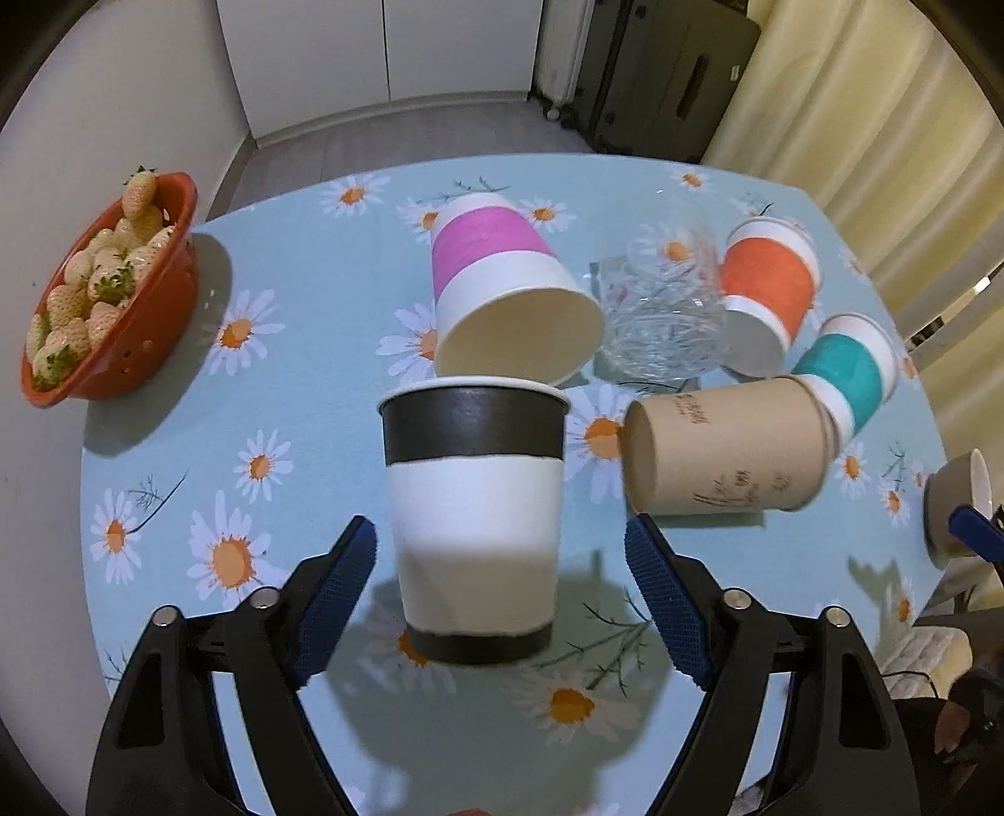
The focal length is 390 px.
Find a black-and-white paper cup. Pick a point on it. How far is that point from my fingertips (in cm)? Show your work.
Where the fingertips would meet: pixel (503, 521), depth ≈ 13.1 cm
Black-and-white paper cup: pixel (472, 449), depth ≈ 10.4 cm
Forward = object depth - fingertip depth = 10.4 - 13.1 = -2.7 cm
Right of the fingertips ≈ -0.9 cm
Down from the fingertips ≈ -2.7 cm
Total distance = sqrt(forward^2 + right^2 + down^2) = sqrt((-2.7)^2 + (-0.9)^2 + (-2.7)^2) = 3.9 cm
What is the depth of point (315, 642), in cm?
7.3
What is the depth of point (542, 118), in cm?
107.3
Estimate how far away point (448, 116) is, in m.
1.047
